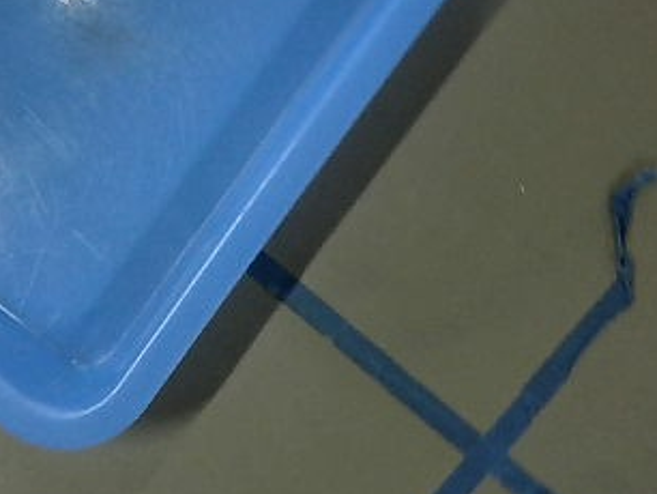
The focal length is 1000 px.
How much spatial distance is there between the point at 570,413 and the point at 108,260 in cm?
17.7

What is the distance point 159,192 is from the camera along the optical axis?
0.370m

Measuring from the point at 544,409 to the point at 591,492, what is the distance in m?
0.033

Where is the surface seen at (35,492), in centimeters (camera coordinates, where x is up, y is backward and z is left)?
(-9.4, -38.7, 11.2)

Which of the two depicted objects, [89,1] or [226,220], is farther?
[89,1]

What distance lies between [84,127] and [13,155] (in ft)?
0.099

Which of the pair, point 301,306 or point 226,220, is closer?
point 226,220

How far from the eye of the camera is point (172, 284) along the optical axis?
36.2 centimetres

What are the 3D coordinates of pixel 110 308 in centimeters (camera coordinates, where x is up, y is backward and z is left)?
(-2.3, -37.6, 8.2)

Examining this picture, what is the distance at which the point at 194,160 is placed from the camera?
367mm

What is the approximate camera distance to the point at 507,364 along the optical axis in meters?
0.360

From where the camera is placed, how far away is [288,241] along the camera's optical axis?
0.366 metres

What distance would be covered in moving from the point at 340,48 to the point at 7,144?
0.436ft

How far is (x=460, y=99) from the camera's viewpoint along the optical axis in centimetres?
35.4

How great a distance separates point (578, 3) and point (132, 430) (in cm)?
22.6

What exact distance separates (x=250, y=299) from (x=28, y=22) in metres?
0.134

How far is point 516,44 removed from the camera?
1.147 feet

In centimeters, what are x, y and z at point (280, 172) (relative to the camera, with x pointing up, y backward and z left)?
(2.5, -33.1, 1.6)

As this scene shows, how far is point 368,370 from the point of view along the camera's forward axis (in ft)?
1.202

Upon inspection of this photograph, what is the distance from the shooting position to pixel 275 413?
14.64 inches
